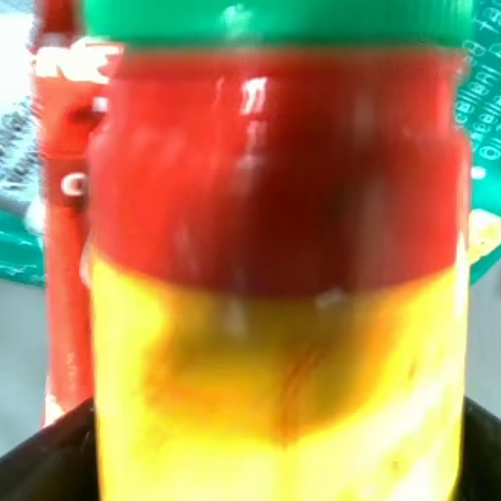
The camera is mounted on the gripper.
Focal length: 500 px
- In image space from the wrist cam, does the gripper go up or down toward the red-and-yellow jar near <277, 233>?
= up
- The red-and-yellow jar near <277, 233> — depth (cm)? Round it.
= 6
